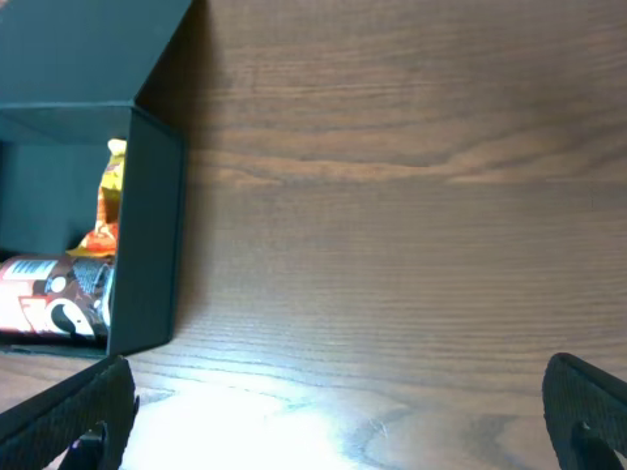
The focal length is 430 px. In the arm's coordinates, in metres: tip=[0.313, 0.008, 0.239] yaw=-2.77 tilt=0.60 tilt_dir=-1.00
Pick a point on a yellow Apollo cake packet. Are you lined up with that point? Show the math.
Yellow Apollo cake packet: at (97, 246)
Going straight down, the gripper lands at: (375, 324)
Offset right in the image ≈ -0.213 m
Offset up in the image ≈ 0.058 m
Image right, in the arm's axes = (cos(yaw), sin(yaw)) = (cos(-2.77), sin(-2.77)) = (-0.932, -0.363)
Image up, in the arm's axes = (-sin(yaw), cos(yaw)) = (0.363, -0.932)
Move = offset right * image right + offset up * image up = -0.213 * (-0.932, -0.363) + 0.058 * (0.363, -0.932) = (0.220, 0.023) m
Target = tip + move = (0.313, 0.008) + (0.220, 0.023) = (0.533, 0.031) m
Length of the move = sqrt(0.220^2 + 0.023^2) = 0.221 m
Lined up (within 0.02 m)? 0.221 >= 0.02, so no
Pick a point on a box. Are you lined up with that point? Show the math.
Box: at (28, 99)
Going straight down, the gripper lands at: (375, 324)
Offset right in the image ≈ -0.256 m
Offset up in the image ≈ 0.165 m
Image right, in the arm's axes = (cos(yaw), sin(yaw)) = (cos(-2.77), sin(-2.77)) = (-0.932, -0.363)
Image up, in the arm's axes = (-sin(yaw), cos(yaw)) = (0.363, -0.932)
Move = offset right * image right + offset up * image up = -0.256 * (-0.932, -0.363) + 0.165 * (0.363, -0.932) = (0.298, -0.061) m
Target = tip + move = (0.313, 0.008) + (0.298, -0.061) = (0.611, -0.053) m
Length of the move = sqrt(0.298^2 + (-0.061)^2) = 0.304 m
Lined up (within 0.02 m)? 0.304 >= 0.02, so no
